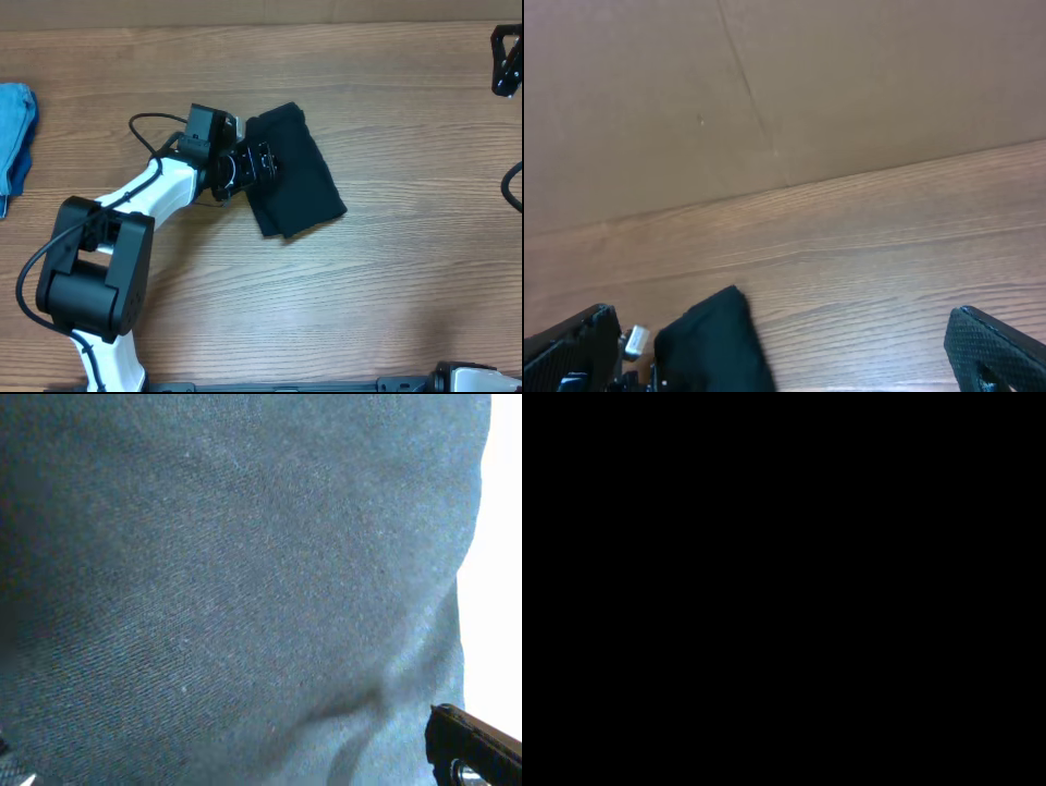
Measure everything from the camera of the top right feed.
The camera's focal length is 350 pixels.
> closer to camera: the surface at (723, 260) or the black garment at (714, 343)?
the black garment at (714, 343)
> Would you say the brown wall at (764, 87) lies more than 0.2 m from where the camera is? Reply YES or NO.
YES
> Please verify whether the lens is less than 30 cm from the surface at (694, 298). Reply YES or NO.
NO
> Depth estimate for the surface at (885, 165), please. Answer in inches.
approximately 27.4 in
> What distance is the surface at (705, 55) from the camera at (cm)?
approximately 50.2 cm
